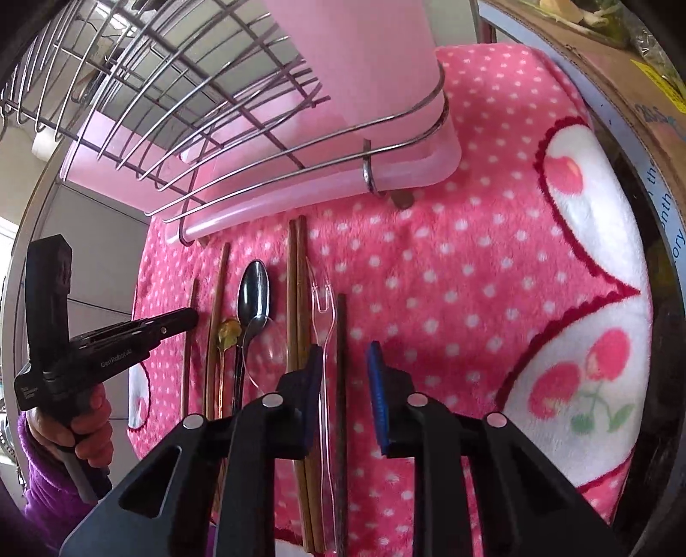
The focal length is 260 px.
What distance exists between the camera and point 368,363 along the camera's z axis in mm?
110

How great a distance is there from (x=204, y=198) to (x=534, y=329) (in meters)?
0.243

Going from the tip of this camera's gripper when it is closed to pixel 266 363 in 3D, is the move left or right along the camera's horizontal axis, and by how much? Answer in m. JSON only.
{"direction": "left", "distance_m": 0.055}

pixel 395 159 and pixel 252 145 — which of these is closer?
pixel 395 159

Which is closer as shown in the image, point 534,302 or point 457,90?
point 534,302

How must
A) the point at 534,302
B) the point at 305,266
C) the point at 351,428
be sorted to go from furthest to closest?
the point at 305,266
the point at 351,428
the point at 534,302

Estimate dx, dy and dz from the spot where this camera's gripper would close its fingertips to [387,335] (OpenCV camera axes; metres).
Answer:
(0.022, -0.008, 0.011)

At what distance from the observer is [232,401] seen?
0.172m

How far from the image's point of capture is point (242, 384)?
0.555 ft

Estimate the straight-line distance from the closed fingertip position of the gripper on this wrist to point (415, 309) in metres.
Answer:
0.044

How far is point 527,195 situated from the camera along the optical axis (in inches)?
4.85

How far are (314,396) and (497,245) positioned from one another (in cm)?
11.9

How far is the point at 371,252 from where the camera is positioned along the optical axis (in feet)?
0.513

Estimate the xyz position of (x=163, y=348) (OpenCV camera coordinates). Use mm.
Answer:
(-191, 69, 225)

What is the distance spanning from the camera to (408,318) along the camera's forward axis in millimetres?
138

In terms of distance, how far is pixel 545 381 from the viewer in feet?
0.325

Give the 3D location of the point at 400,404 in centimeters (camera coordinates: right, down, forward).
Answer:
(1.8, 4.0, 7.9)

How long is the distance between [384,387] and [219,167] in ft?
0.742

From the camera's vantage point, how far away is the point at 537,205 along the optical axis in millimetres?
119

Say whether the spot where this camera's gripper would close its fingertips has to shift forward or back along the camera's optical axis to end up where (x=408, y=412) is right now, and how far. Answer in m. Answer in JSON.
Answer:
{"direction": "back", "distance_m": 0.055}

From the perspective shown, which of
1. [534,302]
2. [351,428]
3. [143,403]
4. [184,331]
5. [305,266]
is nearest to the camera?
[534,302]

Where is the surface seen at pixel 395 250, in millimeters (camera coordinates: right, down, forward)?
(29, -19, 150)

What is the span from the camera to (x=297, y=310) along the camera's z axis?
0.532 ft

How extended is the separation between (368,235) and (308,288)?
0.051 metres

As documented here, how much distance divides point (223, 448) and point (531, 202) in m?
0.188

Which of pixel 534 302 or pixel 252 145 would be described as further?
pixel 252 145

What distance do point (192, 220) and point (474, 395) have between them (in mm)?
237
